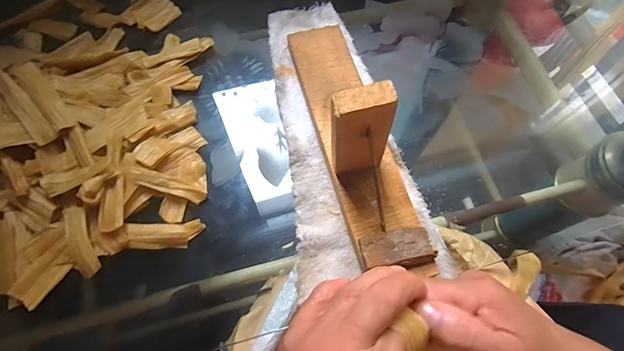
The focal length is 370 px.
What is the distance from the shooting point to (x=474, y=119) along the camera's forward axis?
2.613 ft

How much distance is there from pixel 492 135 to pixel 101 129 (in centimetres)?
72.2

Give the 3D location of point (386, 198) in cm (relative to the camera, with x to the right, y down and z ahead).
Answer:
(6.6, 2.0, 32.2)

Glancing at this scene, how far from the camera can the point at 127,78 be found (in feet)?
1.28

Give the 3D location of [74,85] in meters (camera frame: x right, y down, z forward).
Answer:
(-0.236, -0.090, 0.364)

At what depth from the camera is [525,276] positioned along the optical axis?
1.115ft

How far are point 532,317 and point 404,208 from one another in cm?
12.4

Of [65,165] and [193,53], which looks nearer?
[65,165]

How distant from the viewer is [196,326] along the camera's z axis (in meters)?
0.59

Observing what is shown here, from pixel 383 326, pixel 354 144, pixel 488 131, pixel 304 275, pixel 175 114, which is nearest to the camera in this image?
pixel 383 326

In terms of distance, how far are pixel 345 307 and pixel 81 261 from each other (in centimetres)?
23.8

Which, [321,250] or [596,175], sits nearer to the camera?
[321,250]

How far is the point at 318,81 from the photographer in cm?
37.2

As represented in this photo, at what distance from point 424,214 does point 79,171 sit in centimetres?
31.7

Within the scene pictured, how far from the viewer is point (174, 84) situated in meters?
0.39

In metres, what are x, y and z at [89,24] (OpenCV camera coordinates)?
(-0.259, -0.176, 0.425)

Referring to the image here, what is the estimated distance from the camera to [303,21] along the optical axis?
0.42 meters

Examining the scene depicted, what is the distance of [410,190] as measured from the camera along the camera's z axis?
34.6cm

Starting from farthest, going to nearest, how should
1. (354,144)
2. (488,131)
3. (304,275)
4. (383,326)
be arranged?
(488,131) > (304,275) > (354,144) > (383,326)

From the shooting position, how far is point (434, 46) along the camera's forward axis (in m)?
0.41

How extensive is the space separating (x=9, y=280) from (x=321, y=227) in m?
0.27

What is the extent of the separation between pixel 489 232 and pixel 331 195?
0.47 m

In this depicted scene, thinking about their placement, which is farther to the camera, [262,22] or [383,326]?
[262,22]
